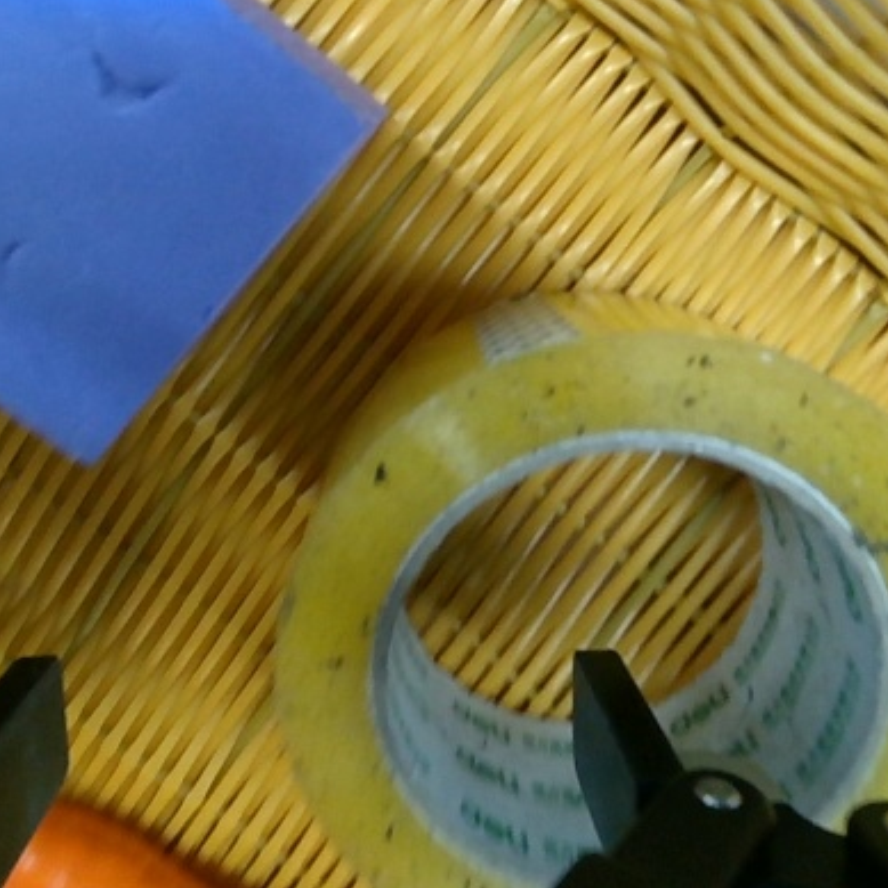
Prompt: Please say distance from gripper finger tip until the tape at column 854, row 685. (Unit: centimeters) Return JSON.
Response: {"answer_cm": 9.0}

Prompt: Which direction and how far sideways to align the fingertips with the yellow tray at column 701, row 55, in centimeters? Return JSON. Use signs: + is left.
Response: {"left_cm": -6.4}

